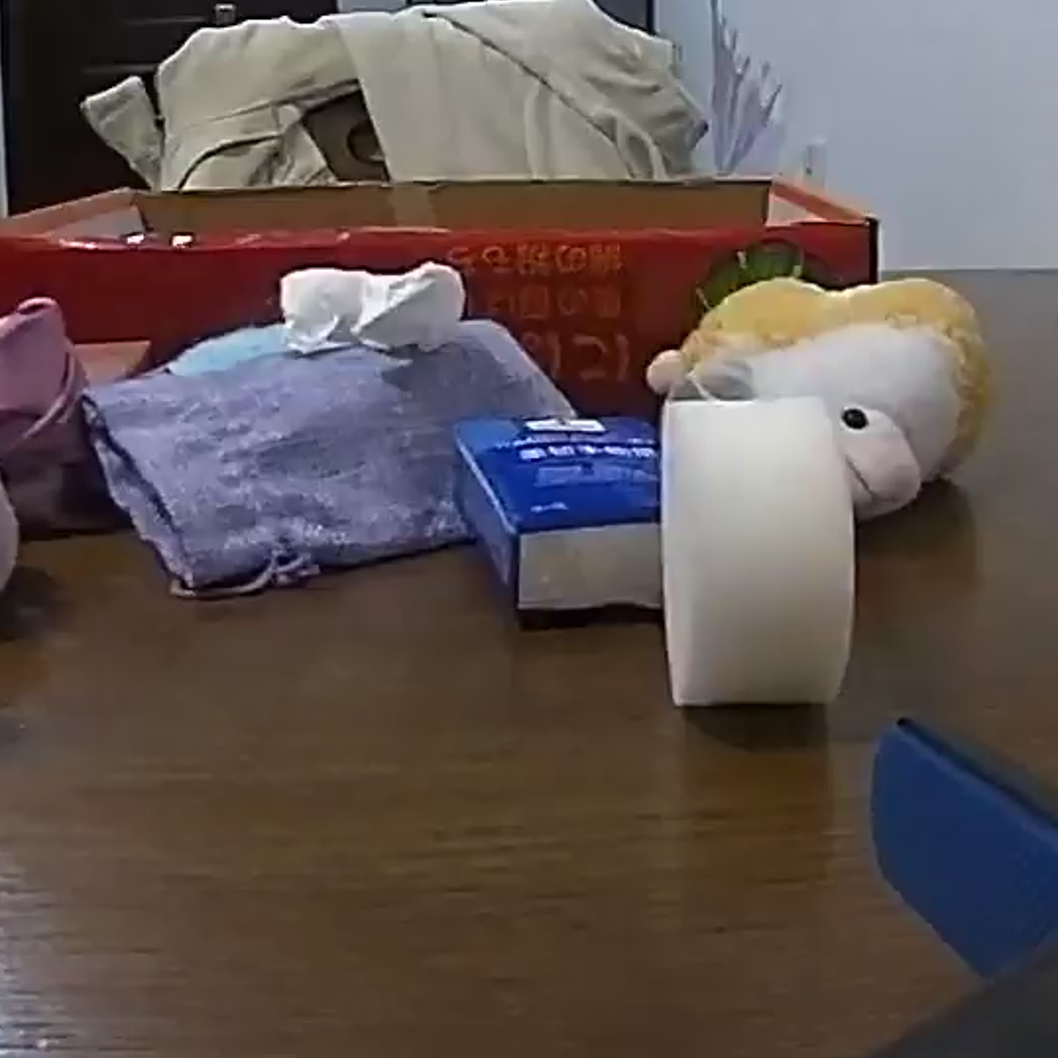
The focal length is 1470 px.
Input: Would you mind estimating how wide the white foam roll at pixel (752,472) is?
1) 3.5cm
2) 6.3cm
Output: 1)
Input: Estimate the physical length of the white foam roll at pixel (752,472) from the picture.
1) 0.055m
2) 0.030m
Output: 1)
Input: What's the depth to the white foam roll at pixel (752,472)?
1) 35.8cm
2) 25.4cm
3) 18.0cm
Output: 2)
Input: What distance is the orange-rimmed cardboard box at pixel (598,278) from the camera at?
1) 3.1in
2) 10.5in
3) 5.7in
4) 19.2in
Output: 4)
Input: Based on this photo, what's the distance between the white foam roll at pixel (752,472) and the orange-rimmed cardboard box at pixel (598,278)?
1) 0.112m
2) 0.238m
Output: 2)
